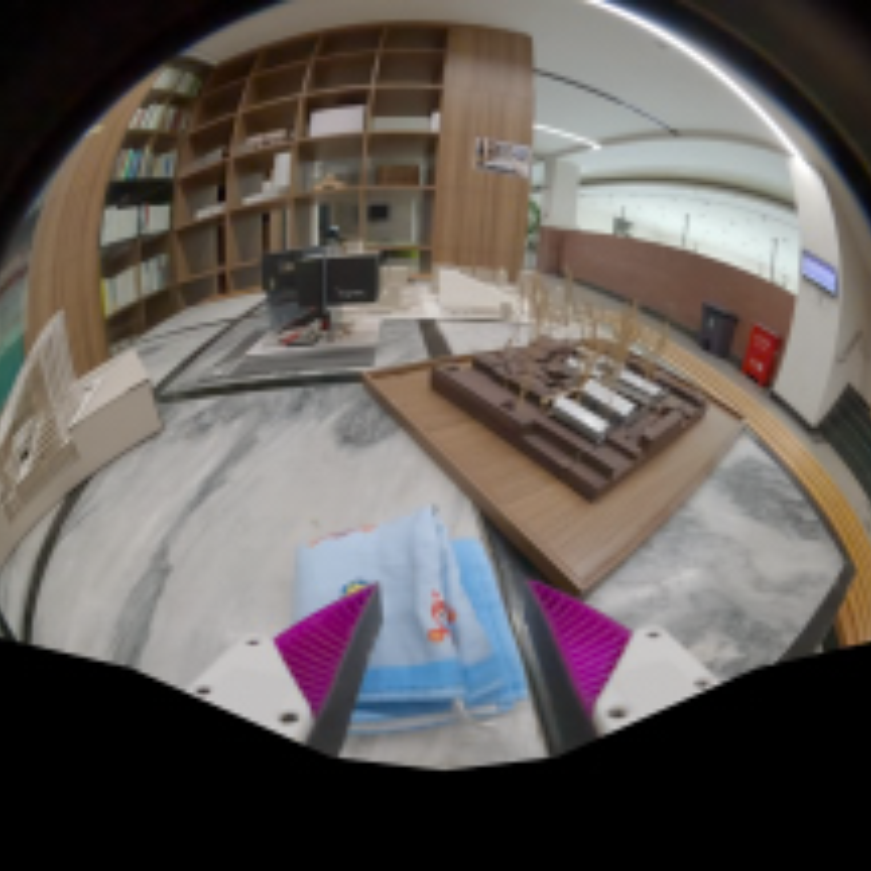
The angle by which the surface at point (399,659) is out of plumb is 80°.
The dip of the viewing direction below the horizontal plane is 33°.
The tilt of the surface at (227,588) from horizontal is 0°.
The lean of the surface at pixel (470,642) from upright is 76°.
